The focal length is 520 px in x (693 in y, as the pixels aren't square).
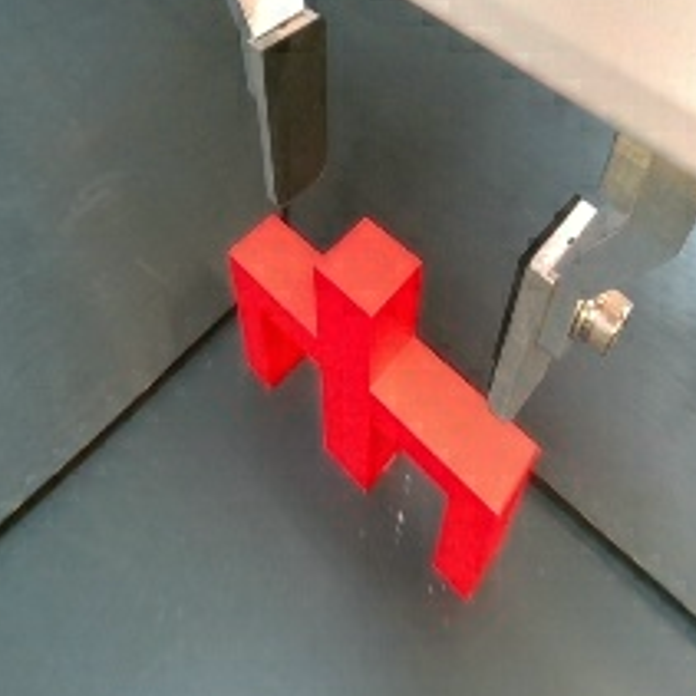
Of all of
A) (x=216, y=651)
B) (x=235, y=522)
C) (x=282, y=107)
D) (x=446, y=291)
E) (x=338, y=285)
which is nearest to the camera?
(x=282, y=107)

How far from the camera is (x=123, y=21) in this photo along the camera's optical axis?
0.940 ft

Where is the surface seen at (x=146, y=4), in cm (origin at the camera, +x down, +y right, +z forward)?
(-14.3, -11.2, 29.3)

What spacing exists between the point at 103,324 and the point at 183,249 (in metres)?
0.054

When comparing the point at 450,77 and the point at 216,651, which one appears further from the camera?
the point at 450,77

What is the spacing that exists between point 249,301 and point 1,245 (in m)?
0.119

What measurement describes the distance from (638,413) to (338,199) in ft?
0.627

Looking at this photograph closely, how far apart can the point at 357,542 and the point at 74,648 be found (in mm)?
133

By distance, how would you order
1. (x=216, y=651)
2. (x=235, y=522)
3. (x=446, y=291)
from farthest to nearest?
(x=446, y=291), (x=235, y=522), (x=216, y=651)

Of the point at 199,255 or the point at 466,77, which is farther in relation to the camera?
the point at 199,255

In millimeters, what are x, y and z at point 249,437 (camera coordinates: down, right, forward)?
(37, -54, 283)

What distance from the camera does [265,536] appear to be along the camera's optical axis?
255mm

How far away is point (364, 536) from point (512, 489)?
8.8 centimetres

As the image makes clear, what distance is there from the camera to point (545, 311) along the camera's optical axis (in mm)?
111

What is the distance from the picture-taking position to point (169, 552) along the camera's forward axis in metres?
0.250

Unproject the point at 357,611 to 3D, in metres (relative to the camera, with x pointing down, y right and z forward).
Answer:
(0.092, 0.005, 0.236)

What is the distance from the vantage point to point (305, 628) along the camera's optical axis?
232 mm

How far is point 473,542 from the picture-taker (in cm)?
20.7

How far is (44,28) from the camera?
26.6 centimetres

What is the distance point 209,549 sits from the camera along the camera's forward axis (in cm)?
25.1

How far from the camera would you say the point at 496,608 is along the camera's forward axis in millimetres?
236

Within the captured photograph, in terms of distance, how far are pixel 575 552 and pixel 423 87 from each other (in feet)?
0.676

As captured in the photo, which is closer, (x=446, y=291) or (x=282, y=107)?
(x=282, y=107)
